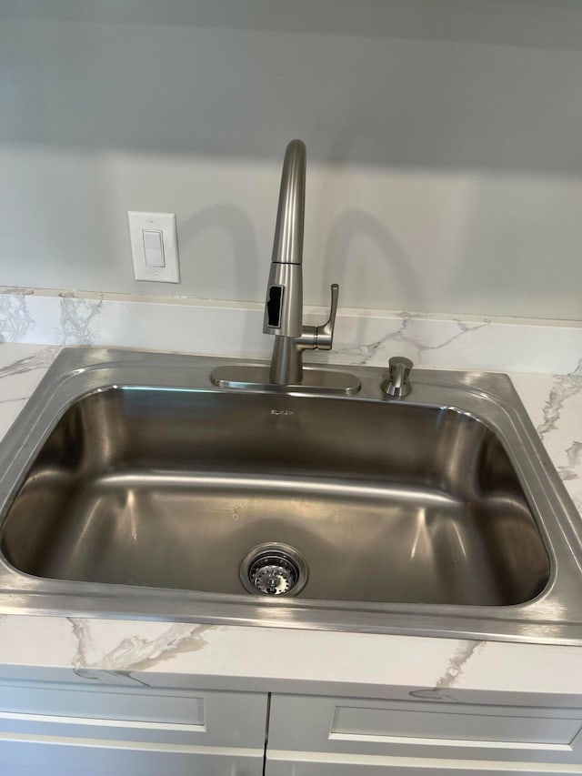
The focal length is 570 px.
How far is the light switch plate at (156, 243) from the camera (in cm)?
93.0
